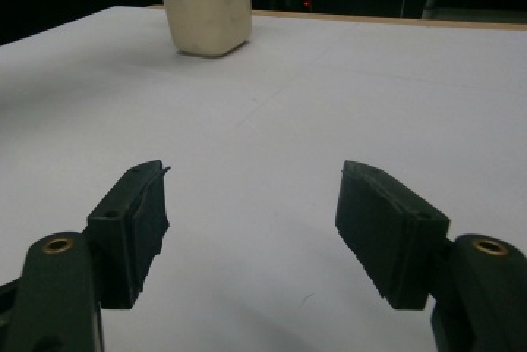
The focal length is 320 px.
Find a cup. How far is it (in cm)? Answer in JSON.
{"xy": [210, 28], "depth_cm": 34.0}
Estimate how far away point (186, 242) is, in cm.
16.9
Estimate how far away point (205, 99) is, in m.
0.29
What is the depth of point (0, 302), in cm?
6.6
